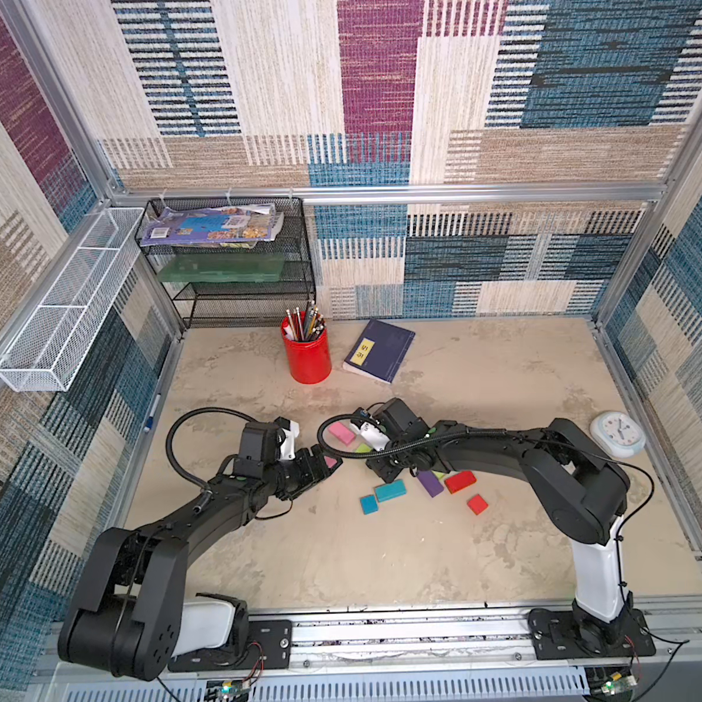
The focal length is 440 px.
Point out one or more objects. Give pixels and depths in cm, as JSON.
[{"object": "red ribbed pencil cup", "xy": [309, 361], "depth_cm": 108.1}, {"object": "purple block", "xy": [431, 482], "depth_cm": 92.8}, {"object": "pencils in cup", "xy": [308, 324], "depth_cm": 104.7}, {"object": "black mesh shelf rack", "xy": [214, 267], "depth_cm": 101.2}, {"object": "green folder in rack", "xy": [181, 268], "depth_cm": 101.7}, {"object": "small red cube block", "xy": [476, 503], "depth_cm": 90.1}]
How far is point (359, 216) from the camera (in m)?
1.03
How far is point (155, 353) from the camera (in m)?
1.17
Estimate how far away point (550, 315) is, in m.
1.27
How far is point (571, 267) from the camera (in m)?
1.16
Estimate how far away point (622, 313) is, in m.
1.19
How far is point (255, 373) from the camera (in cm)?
113.4
